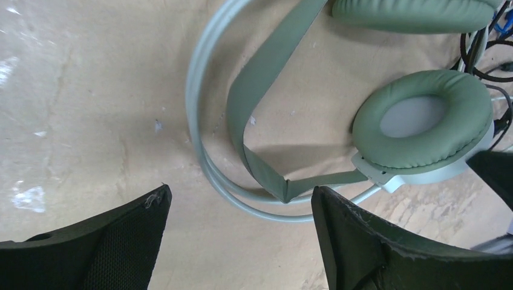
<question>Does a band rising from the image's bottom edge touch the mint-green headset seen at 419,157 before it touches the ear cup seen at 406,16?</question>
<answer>Yes</answer>
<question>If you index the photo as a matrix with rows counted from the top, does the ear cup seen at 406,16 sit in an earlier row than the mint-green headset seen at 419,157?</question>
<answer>Yes</answer>
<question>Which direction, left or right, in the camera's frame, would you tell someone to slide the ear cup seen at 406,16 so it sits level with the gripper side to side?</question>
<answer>Left</answer>
